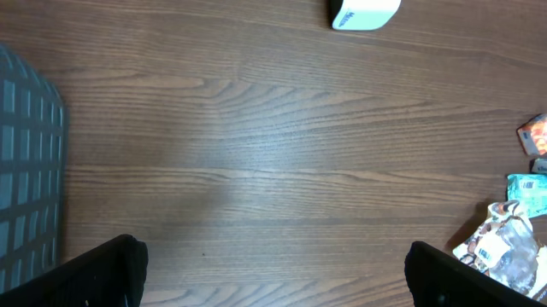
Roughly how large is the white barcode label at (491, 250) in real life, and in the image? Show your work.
Actual size ≈ 4.4 cm
Endpoints: (480, 240), (500, 258)
Size in the image = √((500 - 480)² + (258 - 240)²) = 27 px
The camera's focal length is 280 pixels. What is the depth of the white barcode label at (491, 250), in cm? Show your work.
Distance = focal length · actual size / size in the image = 280 · 4.4 / 27 = 45.6 cm
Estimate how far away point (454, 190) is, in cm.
47.1
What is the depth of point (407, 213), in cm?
44.9
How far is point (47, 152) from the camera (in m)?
0.269
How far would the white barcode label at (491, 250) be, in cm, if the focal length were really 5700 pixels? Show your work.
Distance = focal length · actual size / size in the image = 5700 · 4.4 / 27 = 928.9 cm
